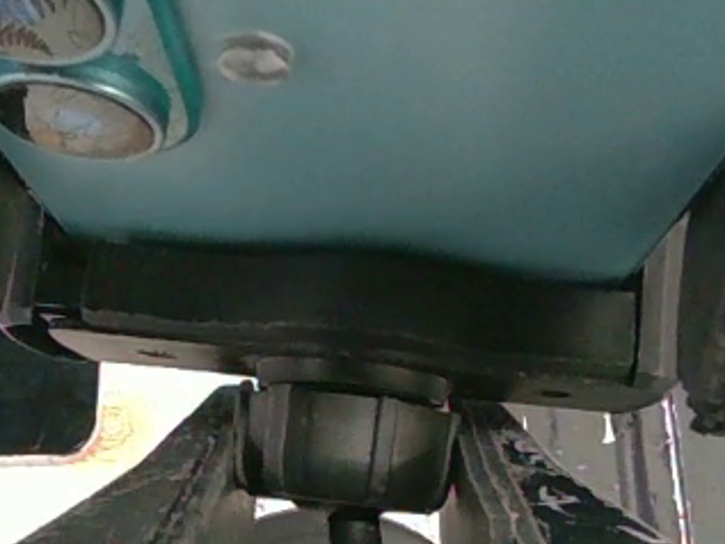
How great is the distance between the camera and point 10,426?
0.32m

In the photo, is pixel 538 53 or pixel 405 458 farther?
pixel 405 458

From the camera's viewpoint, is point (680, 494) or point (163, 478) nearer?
point (163, 478)

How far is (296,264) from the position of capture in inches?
4.38

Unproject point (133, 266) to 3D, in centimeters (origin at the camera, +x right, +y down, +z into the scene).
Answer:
(-2.6, -0.1, 11.3)

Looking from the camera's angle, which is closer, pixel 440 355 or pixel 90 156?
pixel 90 156

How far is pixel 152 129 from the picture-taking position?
0.278 ft

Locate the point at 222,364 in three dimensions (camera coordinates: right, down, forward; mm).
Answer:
(-18, 12, 126)

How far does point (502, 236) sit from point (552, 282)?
0.041 ft

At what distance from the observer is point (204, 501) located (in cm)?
10.4

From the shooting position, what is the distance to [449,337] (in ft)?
0.36

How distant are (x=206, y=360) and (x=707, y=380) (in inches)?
2.34

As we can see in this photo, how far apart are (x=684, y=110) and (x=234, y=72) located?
0.04m

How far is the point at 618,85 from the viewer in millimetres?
77

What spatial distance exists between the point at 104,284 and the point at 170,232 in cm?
1.1

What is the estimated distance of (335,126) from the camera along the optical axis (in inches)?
3.40

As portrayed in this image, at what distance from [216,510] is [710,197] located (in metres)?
0.06

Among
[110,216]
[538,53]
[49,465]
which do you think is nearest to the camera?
[538,53]

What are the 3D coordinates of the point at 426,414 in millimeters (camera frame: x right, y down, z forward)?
(8, 18, 122)

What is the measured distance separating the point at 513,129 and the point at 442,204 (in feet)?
0.05

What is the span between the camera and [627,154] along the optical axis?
8.6 centimetres

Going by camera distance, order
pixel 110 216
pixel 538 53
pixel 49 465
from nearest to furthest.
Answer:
pixel 538 53
pixel 110 216
pixel 49 465

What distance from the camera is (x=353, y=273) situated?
0.11 metres
